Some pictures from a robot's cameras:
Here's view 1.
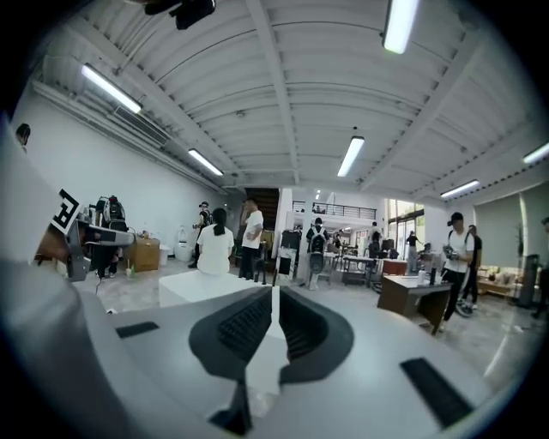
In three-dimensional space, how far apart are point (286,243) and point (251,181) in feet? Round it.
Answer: Approximately 7 ft.
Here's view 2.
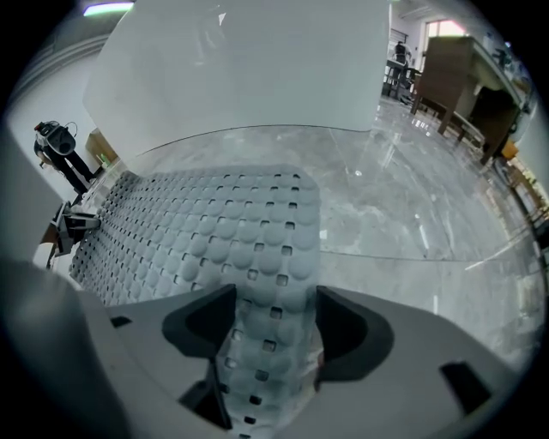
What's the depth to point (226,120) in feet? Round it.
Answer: Approximately 1 ft.
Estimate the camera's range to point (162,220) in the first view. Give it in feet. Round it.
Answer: Approximately 9 ft.
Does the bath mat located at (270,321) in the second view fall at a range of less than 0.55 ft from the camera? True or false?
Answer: True.
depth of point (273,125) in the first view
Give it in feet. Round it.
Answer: Approximately 6 ft.
